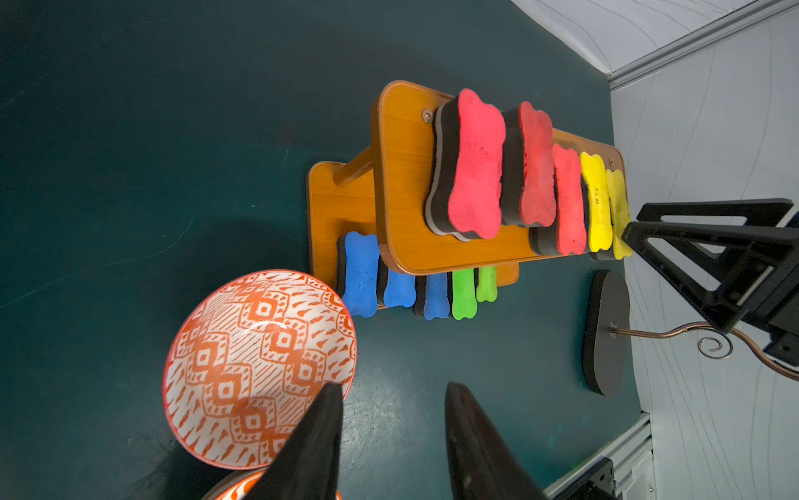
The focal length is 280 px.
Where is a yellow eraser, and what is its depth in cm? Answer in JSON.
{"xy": [600, 230], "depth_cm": 20.6}
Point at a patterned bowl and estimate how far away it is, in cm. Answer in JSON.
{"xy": [264, 341], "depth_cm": 22.1}
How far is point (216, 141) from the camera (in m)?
0.223
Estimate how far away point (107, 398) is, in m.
0.181
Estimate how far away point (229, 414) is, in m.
0.192
